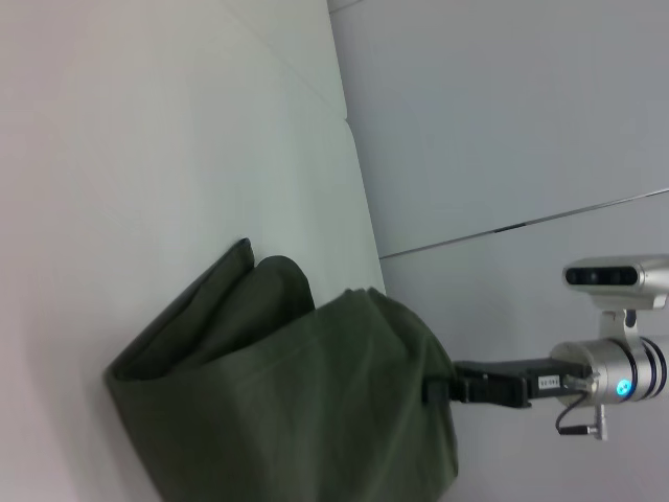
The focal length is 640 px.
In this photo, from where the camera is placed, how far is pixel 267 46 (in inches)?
25.97

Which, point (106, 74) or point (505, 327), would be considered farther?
point (505, 327)

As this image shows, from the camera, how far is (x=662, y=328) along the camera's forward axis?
792 millimetres

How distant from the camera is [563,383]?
0.535 m

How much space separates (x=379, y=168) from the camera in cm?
93.4

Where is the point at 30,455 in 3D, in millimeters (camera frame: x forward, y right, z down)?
(259, -119, 81)

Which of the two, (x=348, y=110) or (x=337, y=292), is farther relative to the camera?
(x=348, y=110)

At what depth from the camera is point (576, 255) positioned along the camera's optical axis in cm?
83.2

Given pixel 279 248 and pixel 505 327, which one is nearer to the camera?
pixel 279 248

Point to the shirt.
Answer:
[304,409]

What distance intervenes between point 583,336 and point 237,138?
53.8cm

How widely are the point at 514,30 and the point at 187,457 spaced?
761 mm

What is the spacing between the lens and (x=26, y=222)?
0.286 meters

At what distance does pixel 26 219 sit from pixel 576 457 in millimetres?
746

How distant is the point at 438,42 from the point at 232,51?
44.5 cm

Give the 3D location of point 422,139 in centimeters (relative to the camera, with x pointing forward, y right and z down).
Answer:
(91.4, 13.7, -16.6)

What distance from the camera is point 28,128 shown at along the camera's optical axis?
30.1 centimetres

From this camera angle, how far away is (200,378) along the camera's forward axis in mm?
326

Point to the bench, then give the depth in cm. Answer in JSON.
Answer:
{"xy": [158, 157], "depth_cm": 40.4}
